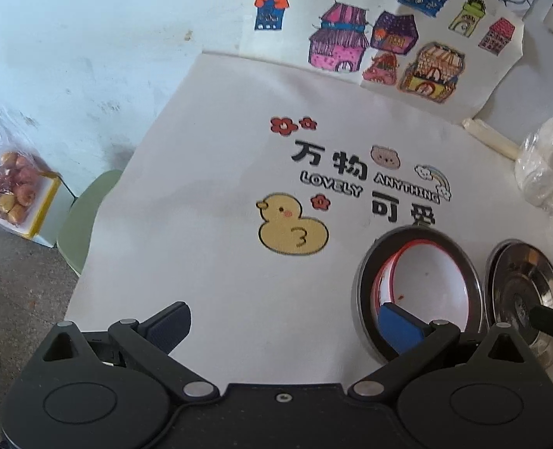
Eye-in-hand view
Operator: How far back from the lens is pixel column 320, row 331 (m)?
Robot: About 0.229 m
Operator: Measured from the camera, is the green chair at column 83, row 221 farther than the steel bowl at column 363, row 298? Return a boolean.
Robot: True
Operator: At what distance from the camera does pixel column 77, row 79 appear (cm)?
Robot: About 43.5 cm
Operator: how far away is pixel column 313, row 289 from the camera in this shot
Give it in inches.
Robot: About 9.6 in
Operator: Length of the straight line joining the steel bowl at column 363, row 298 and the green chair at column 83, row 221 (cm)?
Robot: About 56.8 cm
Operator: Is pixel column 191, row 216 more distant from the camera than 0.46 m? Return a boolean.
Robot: False
